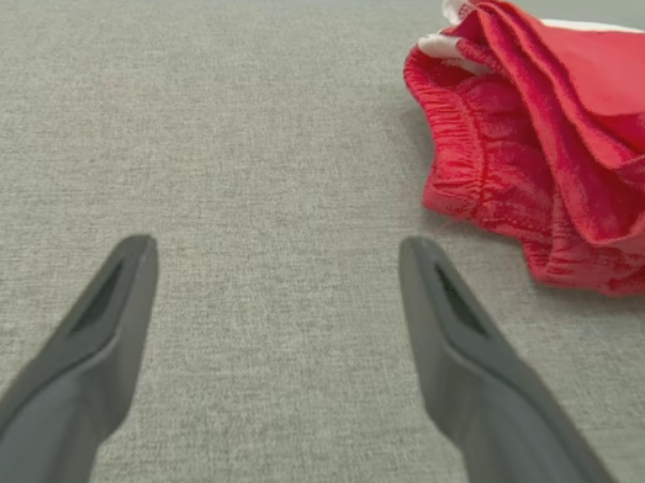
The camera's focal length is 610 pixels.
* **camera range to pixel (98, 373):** 75 millimetres
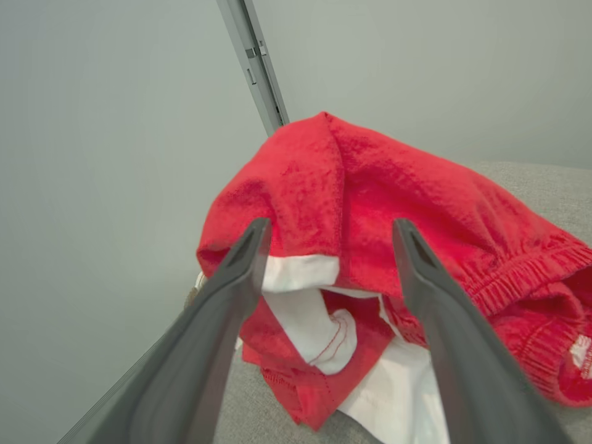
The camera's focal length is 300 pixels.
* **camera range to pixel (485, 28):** 451 millimetres
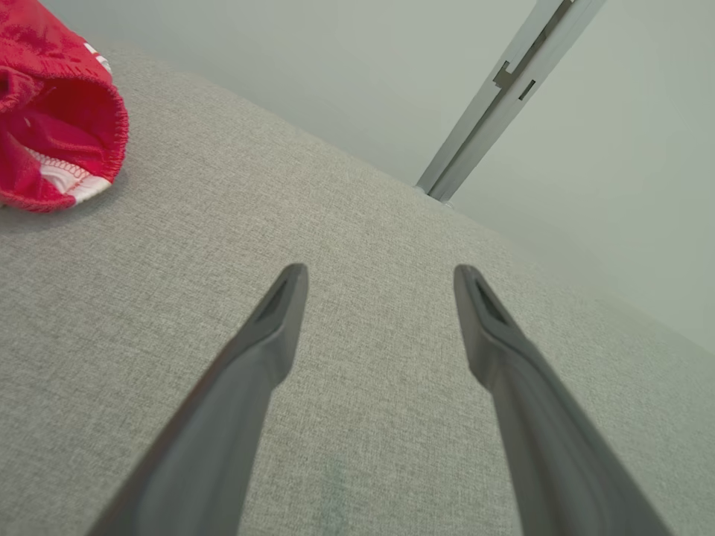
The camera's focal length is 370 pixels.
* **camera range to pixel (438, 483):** 186 millimetres
